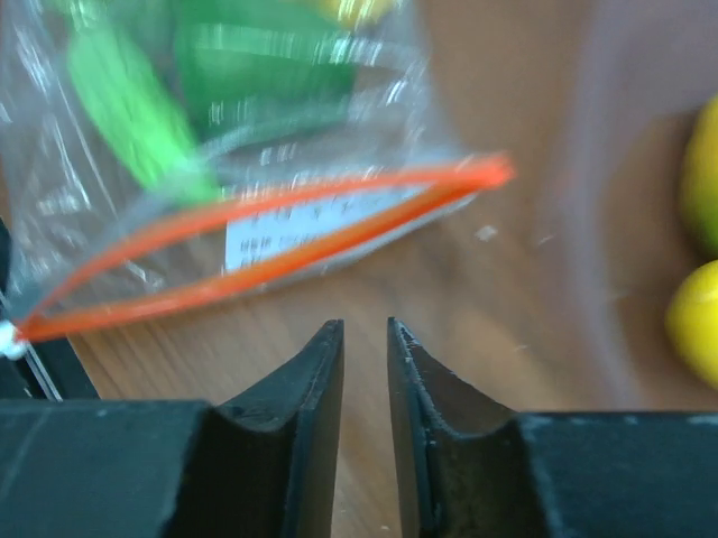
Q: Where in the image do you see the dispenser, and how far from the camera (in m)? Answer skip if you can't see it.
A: skip
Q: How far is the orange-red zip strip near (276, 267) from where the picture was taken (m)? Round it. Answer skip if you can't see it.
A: 0.22 m.
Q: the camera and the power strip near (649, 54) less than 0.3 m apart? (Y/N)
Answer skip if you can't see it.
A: skip
